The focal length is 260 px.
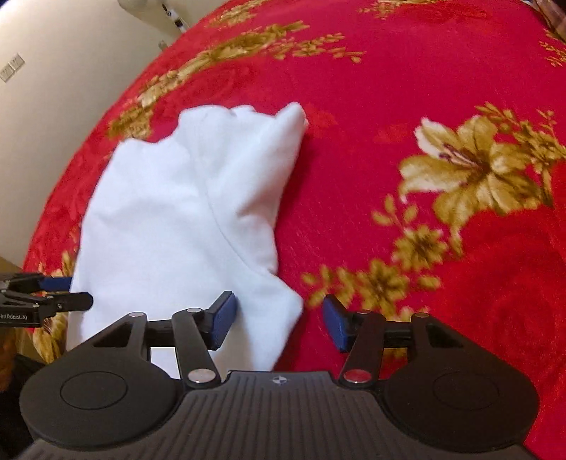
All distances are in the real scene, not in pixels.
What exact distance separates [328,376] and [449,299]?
12.7 centimetres

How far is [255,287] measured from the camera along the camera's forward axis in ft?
0.512

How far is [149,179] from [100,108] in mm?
1652

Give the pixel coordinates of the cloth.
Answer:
[183, 219]

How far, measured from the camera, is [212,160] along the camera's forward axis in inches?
7.71

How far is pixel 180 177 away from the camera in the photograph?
0.684 ft

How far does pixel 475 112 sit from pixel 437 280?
0.188 meters

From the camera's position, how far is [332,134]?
236 millimetres

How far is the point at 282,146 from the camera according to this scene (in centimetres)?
18.6

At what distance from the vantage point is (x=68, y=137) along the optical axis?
110.1cm

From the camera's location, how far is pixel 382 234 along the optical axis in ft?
0.579

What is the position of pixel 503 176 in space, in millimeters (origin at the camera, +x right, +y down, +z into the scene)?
(185, -50, 157)

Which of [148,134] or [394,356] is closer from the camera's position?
[394,356]

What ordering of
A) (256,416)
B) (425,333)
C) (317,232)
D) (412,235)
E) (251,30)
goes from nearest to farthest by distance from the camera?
(256,416)
(425,333)
(412,235)
(317,232)
(251,30)

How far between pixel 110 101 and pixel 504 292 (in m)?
1.979

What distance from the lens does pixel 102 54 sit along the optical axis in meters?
1.151

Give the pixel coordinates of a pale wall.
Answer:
(52, 88)

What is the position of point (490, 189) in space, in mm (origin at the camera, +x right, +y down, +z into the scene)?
(166, -38, 158)

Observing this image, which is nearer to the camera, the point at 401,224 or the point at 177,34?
the point at 401,224
